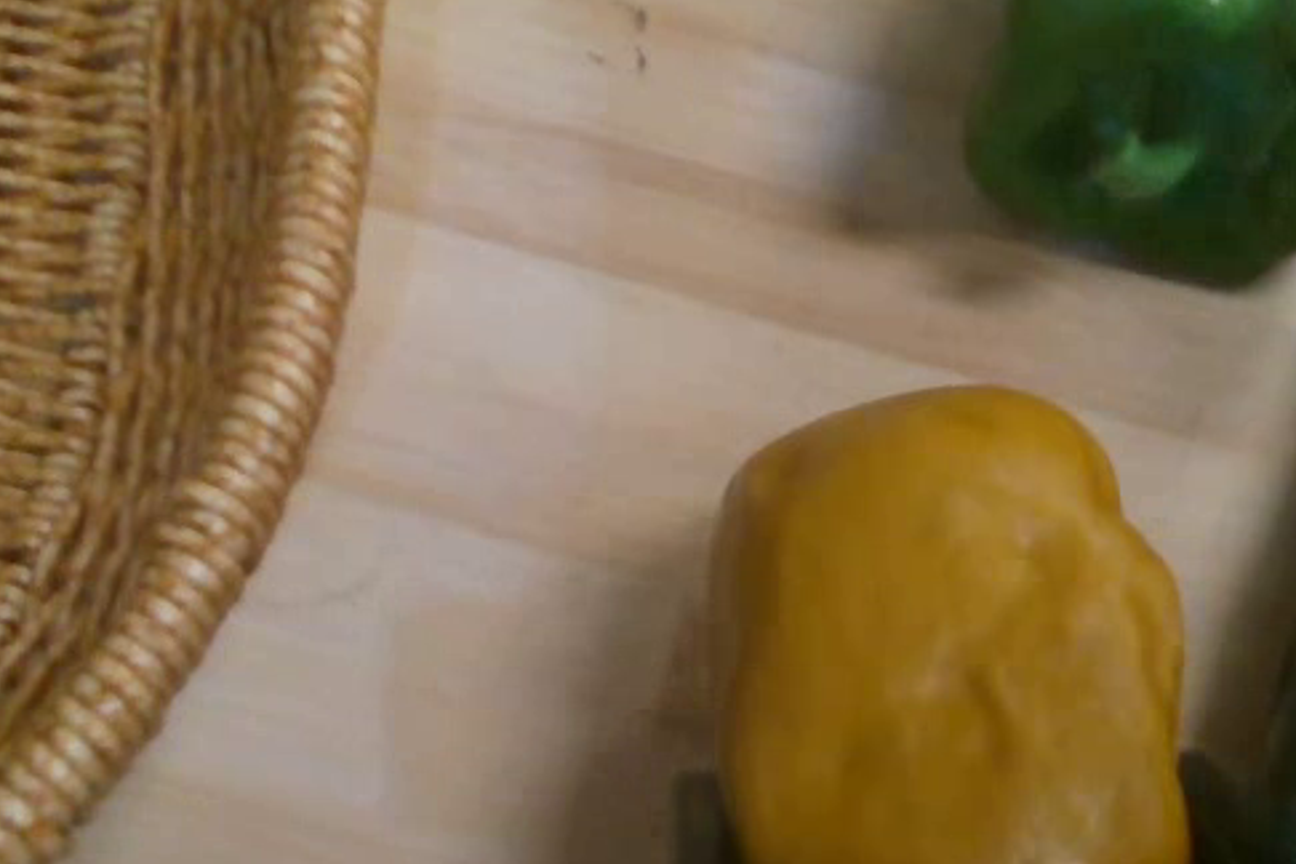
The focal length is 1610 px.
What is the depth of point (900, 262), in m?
0.26
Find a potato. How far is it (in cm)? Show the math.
Location: (958, 740)
Opposite edges: (717, 751), (1176, 738)
Span in the image = √((1176 - 717)² + (751 - 738)²) = 459 px
Physical span ≈ 4.5 cm
Depth = focal length × physical span / span in the image = 1610 × 4.5 / 459 = 15.8 cm
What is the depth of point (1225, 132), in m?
0.23
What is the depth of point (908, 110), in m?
0.27
